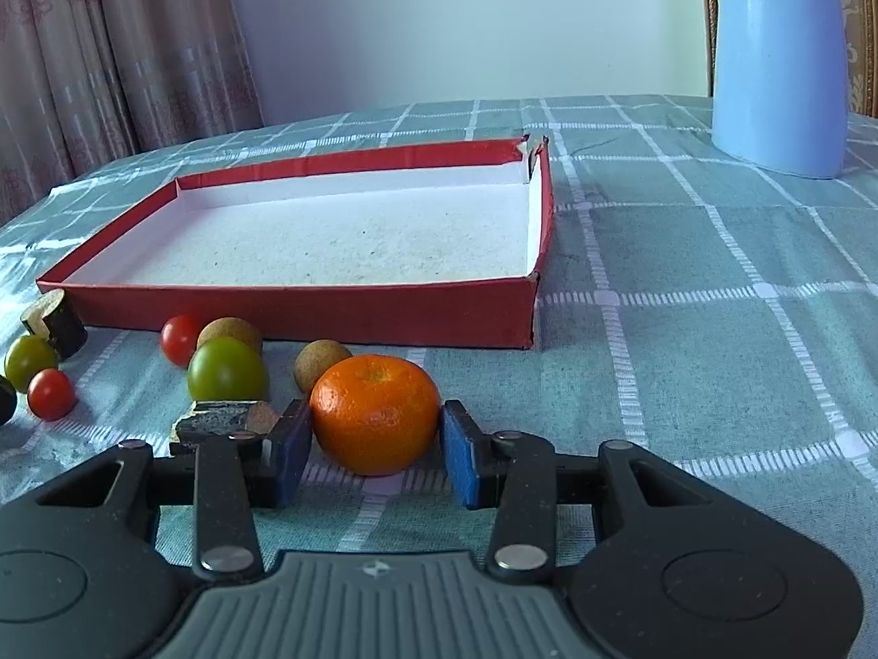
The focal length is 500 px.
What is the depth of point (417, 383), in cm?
13.9
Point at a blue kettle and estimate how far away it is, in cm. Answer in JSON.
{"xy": [780, 116], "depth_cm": 30.2}
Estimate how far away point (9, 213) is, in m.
0.843
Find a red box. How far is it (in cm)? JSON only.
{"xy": [419, 246], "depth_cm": 30.0}
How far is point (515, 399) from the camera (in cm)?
18.4
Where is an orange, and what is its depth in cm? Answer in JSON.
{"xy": [374, 406], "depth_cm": 13.2}
